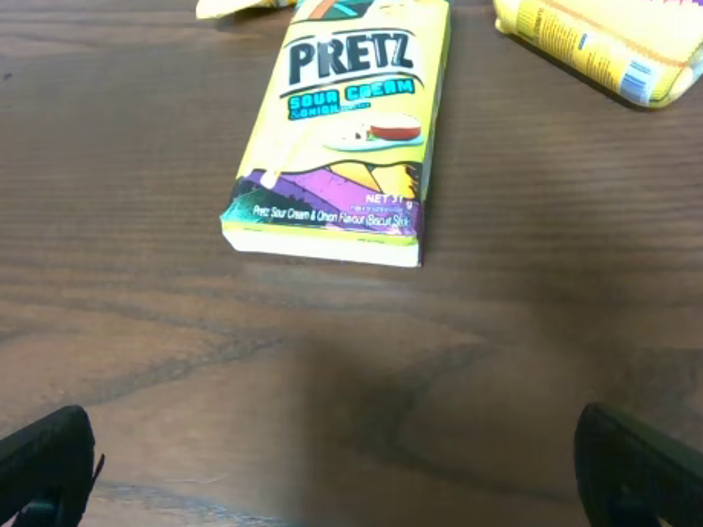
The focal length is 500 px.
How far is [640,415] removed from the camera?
0.168 meters

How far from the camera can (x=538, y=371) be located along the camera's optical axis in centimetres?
17.8

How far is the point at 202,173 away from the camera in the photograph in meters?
0.234

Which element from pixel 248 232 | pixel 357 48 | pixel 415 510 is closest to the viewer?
pixel 415 510

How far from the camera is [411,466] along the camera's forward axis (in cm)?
16.7

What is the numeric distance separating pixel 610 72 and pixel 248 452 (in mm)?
212

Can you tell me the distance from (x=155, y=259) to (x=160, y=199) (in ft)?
0.106

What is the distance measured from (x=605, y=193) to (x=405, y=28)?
0.112m

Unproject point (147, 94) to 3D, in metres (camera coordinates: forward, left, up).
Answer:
(0.264, 0.111, 0.092)

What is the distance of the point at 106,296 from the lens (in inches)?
8.18

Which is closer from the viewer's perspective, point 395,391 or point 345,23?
point 395,391

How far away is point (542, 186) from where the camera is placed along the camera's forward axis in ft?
0.699

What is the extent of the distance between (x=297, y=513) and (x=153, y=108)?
0.210 meters

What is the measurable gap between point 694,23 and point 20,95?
329mm

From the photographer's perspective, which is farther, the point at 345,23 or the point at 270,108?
the point at 345,23

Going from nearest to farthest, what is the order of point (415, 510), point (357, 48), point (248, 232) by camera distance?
point (415, 510), point (248, 232), point (357, 48)

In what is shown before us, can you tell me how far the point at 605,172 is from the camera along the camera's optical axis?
214 mm

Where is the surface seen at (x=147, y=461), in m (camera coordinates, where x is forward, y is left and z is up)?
(0.174, 0.073, -0.071)

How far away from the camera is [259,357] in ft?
0.619

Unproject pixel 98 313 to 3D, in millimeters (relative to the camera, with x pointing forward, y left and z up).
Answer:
(204, 107, -21)

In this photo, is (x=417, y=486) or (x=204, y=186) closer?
(x=417, y=486)

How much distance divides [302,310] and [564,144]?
13.5cm

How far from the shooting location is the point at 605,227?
0.662 feet
